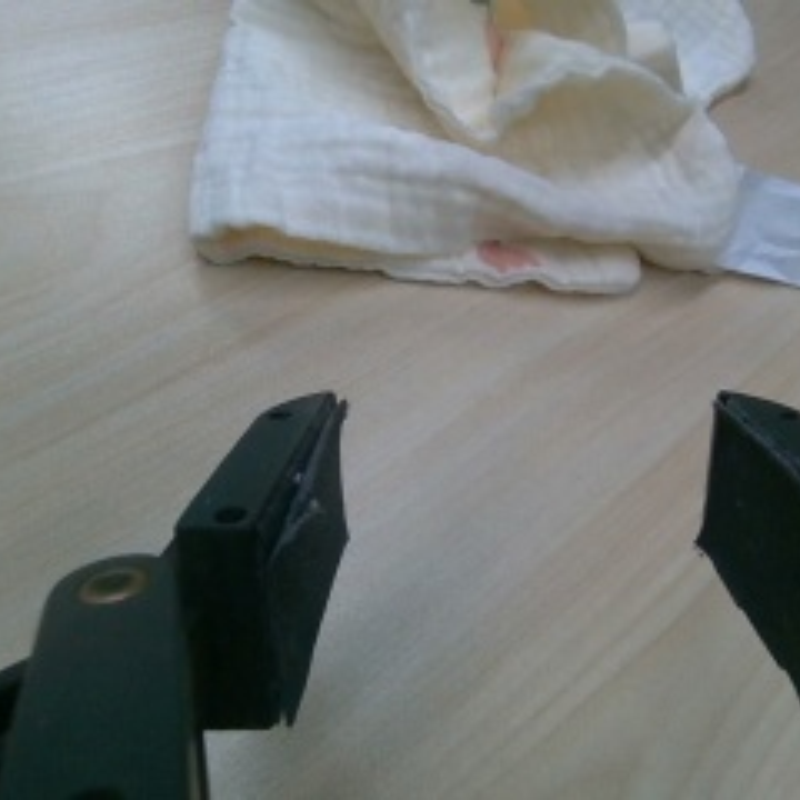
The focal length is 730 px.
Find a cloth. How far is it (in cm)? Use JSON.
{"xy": [381, 181], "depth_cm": 18.9}
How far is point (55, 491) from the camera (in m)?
0.142
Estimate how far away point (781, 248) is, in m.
0.239
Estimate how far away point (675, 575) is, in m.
0.162
